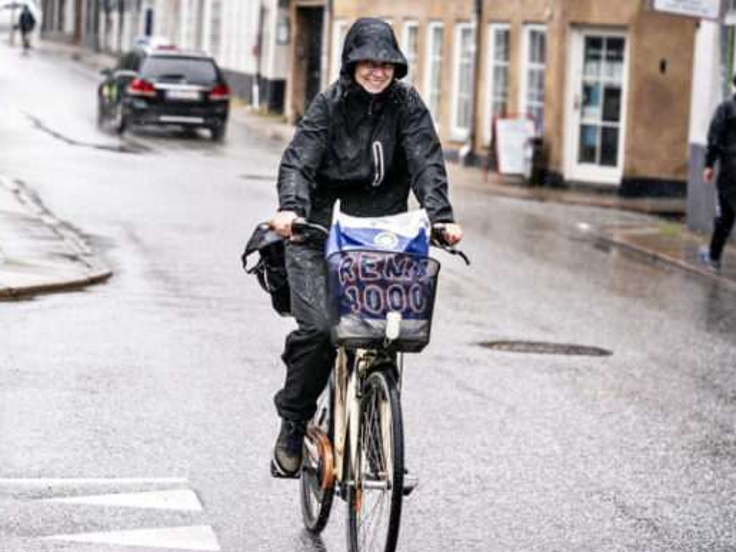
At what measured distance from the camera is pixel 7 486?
709cm

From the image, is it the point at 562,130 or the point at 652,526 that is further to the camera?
the point at 562,130

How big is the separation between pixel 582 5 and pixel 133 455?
2159cm

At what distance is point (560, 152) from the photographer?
1129 inches

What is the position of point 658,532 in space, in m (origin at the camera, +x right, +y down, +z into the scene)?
(1.13, 1.00, 6.87)

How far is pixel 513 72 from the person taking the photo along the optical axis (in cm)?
3048

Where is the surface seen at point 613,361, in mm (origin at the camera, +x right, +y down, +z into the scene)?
(1597, 553, 11449)

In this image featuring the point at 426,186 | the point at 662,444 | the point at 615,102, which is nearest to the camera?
the point at 426,186

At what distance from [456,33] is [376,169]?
27.1 meters

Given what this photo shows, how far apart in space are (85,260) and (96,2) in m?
66.2

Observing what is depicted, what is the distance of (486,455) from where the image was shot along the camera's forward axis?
26.8 feet

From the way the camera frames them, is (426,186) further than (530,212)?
No

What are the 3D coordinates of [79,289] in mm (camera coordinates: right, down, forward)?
(-2220, 104, 13512)

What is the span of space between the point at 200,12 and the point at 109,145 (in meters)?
30.5

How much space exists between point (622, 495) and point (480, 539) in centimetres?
110

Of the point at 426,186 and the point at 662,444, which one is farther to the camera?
the point at 662,444

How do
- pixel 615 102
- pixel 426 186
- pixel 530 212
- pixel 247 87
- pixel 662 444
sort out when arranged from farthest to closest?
1. pixel 247 87
2. pixel 615 102
3. pixel 530 212
4. pixel 662 444
5. pixel 426 186

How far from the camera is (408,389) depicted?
995 cm

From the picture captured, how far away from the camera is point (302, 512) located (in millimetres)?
6903

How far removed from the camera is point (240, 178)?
2551 cm

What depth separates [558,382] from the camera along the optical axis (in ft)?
34.2

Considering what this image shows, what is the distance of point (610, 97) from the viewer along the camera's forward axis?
28.3m

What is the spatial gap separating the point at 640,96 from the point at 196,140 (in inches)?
383
